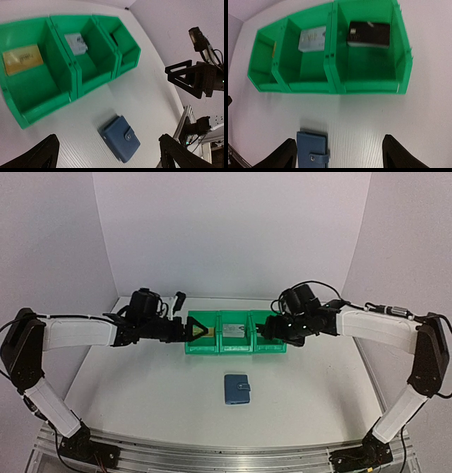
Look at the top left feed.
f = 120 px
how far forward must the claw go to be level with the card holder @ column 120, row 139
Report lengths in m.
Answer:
0.117
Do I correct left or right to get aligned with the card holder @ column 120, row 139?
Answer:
right
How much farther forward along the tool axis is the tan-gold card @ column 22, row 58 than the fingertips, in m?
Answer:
0.141
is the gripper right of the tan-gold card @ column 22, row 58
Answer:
yes
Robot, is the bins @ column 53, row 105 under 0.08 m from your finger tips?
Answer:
no
